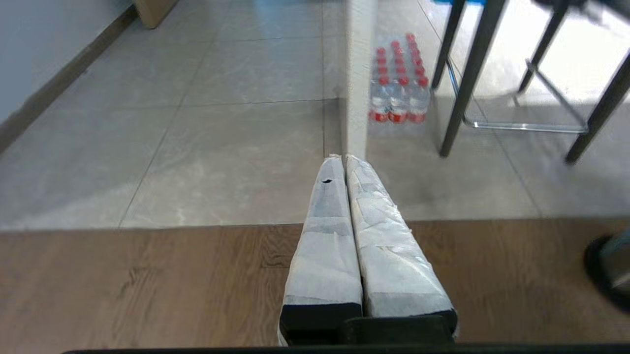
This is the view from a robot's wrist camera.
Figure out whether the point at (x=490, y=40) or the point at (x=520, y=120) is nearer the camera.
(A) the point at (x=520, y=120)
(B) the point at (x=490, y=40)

B

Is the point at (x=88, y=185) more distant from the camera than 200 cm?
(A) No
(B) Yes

A

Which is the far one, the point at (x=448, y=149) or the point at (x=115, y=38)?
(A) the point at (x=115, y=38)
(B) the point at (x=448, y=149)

A

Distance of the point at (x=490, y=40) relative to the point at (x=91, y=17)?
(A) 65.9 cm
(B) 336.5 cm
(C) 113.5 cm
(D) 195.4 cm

D

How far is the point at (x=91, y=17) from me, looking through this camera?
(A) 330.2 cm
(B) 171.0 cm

B

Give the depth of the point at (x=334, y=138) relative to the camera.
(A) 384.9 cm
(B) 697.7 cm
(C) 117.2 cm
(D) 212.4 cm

C

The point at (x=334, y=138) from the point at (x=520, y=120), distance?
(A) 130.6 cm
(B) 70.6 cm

B

